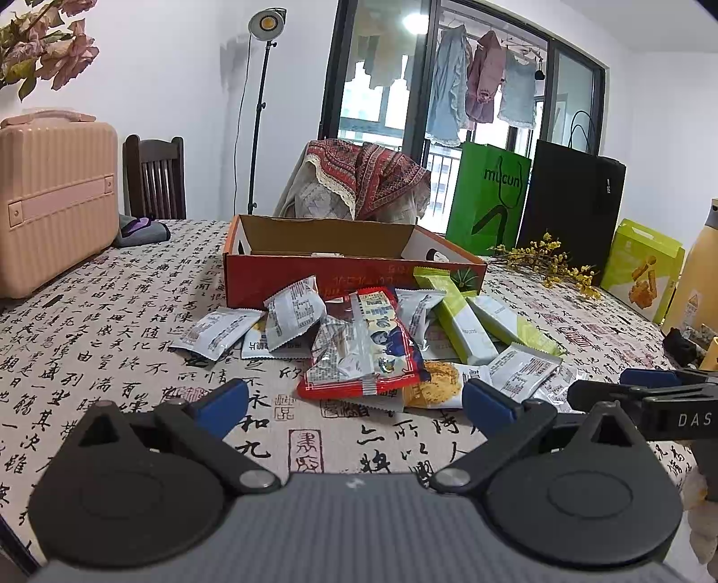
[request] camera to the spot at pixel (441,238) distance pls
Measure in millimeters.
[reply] The depth is 532 millimeters.
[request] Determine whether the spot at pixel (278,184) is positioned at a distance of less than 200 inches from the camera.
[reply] Yes.
